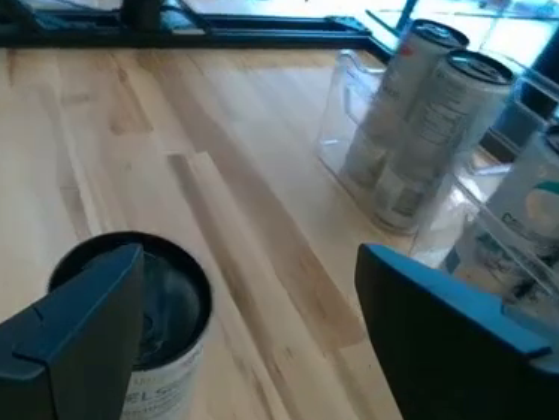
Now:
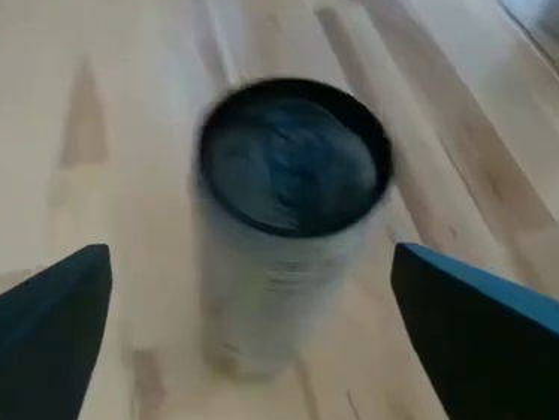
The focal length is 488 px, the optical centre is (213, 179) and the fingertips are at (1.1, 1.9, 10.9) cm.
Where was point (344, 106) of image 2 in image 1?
[175, 256]
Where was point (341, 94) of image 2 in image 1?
[173, 246]
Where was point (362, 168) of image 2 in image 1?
[189, 306]
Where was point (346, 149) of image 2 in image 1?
[177, 292]
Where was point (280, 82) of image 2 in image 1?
[125, 234]
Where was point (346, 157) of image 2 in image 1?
[176, 299]
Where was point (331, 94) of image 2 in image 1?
[164, 246]
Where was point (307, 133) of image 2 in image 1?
[147, 277]
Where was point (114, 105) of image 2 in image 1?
out of view
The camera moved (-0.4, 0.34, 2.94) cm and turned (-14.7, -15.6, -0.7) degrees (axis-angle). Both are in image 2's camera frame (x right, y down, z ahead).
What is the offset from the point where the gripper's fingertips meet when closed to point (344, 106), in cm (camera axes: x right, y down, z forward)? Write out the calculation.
Match in image 1: (175, 256)
Lens distortion: small
Without the rotation = (175, 256) rotated by (14.7, 15.6, 0.7) degrees = (310, 130)
Shift in x = 310 - 344 = -34 px
Pixels from centre = 310 - 213 = 97 px
Depth = (focal length * move right - pixels from centre * move ahead) / shift = (488 * (-0.4) - 97 * 2.94) / (-34) = (-195.2 - 285.18) / (-34) = -480.38 / (-34) = 14.1 cm
Right of the camera = (x - centre x) * depth / focal length = (344 - 213) * 14.1 / 488 = 3.8 cm
Down from the camera = (y - centre y) * depth / focal length = (106 - 179) * 14.1 / 488 = -2.1 cm
From the fingertips = (right, down, depth) - fingertips = (3.8, -2.1, 14.1) - (1.1, 1.9, 10.9) = (2.7, -4.0, 3.2) cm
Would the fingertips close on that exact spot? no
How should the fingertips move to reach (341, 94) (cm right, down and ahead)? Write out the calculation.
Match in image 1: (173, 246)
Lens distortion: small
Without the rotation = (173, 246) rotated by (14.7, 15.6, 0.7) degrees = (308, 120)
Shift in x = 308 - 341 = -33 px
Pixels from centre = 308 - 213 = 95 px
Depth = (focal length * move right - pixels from centre * move ahead) / shift = (488 * (-0.4) - 95 * 2.94) / (-33) = (-195.2 - 279.3) / (-33) = -474.5 / (-33) = 14.4 cm
Right of the camera = (x - centre x) * depth / focal length = (341 - 213) * 14.4 / 488 = 3.8 cm
Down from the camera = (y - centre y) * depth / focal length = (94 - 179) * 14.4 / 488 = -2.5 cm
From the fingertips = (right, down, depth) - fingertips = (3.8, -2.5, 14.4) - (1.1, 1.9, 10.9) = (2.7, -4.4, 3.5) cm
Would the fingertips close on that exact spot? no
